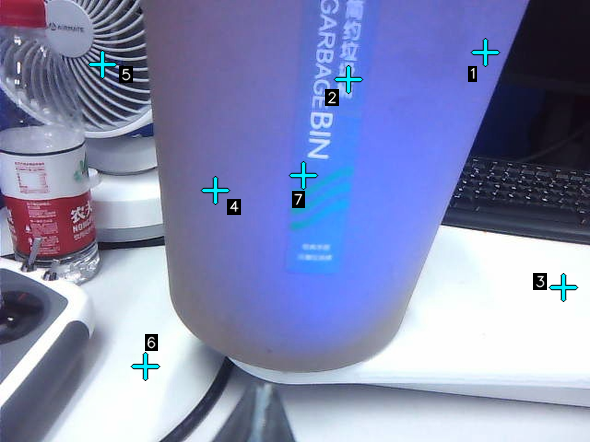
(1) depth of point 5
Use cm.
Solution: 36.7 centimetres
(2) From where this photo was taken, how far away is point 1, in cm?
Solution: 15.9 centimetres
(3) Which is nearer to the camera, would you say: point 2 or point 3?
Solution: Point 2
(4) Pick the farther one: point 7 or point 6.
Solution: Point 6
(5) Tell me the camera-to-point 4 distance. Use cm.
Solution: 18.2 centimetres
